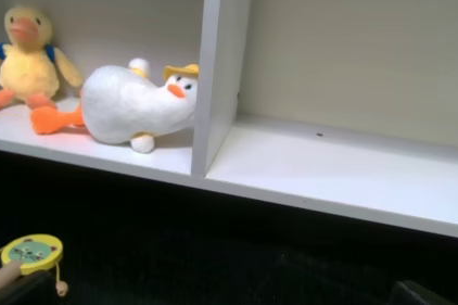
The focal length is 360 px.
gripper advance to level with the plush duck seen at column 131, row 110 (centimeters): 24.6
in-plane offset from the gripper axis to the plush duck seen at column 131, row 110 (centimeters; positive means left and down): [9.4, 3.3]
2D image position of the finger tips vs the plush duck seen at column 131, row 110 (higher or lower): lower
